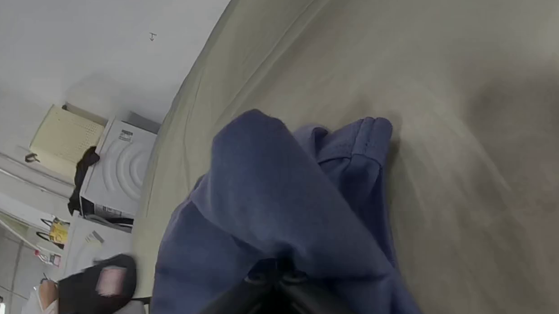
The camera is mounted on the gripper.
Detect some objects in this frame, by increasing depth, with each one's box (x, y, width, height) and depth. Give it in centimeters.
1. black cloth: [68, 146, 32, 70], 117.3 cm
2. white washing machine: [81, 120, 75, 100], 119.9 cm

